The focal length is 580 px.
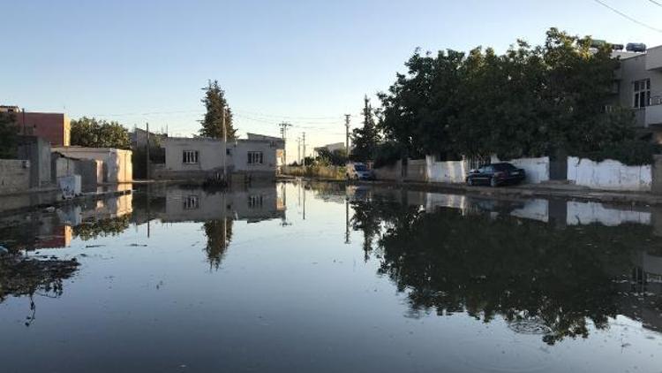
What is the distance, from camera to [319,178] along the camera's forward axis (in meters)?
79.5

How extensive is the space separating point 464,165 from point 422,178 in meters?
8.68

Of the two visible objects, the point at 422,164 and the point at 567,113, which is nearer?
the point at 567,113

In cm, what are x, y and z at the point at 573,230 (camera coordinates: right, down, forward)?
(676, 122, 1628)

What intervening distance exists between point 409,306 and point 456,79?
4367 centimetres

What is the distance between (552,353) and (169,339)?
4.16 metres

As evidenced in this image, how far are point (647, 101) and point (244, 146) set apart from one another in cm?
4751

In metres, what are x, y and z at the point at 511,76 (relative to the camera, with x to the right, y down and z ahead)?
(12.37, -7.53, 40.00)

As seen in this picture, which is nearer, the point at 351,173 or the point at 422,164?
the point at 422,164

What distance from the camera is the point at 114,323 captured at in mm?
7254

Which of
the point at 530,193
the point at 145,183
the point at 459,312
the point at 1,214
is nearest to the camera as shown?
the point at 459,312

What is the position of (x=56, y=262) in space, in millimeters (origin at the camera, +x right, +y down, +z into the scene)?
(-5438, 1493, 11547)

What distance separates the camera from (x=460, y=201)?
96.1ft

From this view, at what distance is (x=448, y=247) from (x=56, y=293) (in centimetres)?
824

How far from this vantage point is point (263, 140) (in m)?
75.1

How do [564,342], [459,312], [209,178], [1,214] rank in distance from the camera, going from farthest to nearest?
[209,178] → [1,214] → [459,312] → [564,342]

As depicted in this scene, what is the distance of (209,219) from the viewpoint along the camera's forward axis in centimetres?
2112

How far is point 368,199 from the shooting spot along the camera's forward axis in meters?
33.2

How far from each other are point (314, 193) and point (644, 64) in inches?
929

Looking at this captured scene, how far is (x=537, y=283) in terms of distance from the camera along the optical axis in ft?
30.8

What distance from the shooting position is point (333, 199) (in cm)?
3397

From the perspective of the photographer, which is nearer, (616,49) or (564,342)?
(564,342)

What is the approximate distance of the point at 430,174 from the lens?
55.8 meters
